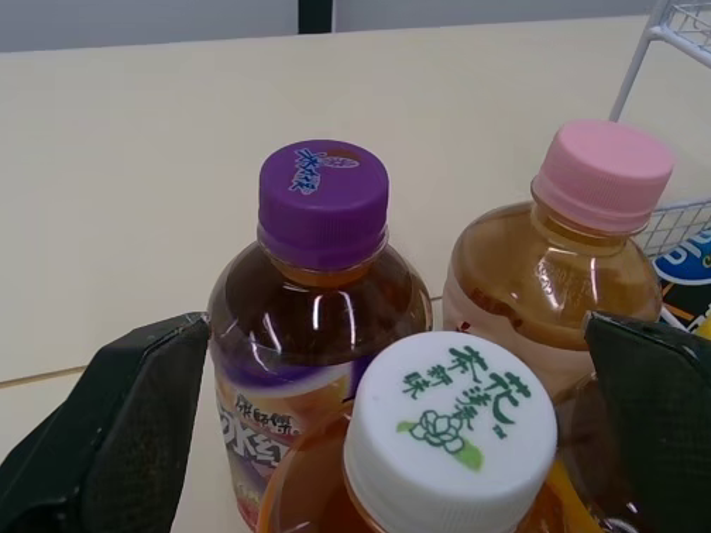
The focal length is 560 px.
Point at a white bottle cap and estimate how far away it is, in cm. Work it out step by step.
Position in the image: (452, 437)
Opposite edges: (356, 397), (537, 488)
Span in the image = sqrt((537 - 356)^2 + (488 - 397)^2) = 203 px
Physical span ≈ 2.6 cm
Depth = focal length * physical span / span in the image = 560 * 2.6 / 203 = 7.2 cm
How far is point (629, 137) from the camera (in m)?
0.138
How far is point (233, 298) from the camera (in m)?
0.141
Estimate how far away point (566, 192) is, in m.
0.136
